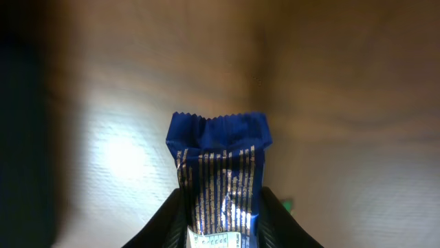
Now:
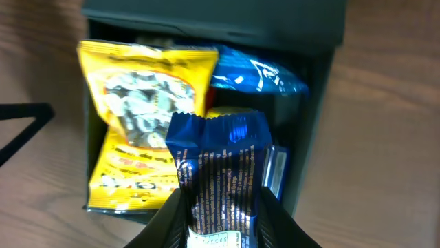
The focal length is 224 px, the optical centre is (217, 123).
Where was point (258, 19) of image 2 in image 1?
out of view
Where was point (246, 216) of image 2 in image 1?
moved
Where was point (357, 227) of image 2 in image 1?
out of view
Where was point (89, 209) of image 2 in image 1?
out of view
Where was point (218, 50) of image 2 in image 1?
out of view
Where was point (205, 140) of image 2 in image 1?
on the gripper
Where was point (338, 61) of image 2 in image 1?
[77, 58]
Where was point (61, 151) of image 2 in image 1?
out of view
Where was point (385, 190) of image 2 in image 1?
hidden
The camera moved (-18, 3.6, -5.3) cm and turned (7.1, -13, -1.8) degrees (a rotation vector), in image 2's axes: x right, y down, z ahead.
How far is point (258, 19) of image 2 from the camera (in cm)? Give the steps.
Match in image 1: out of view, so can't triangulate
Depth ≈ 15.4 cm
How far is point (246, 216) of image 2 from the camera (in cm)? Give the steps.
Match in image 1: it moved, so can't triangulate
Depth ≈ 8.4 cm
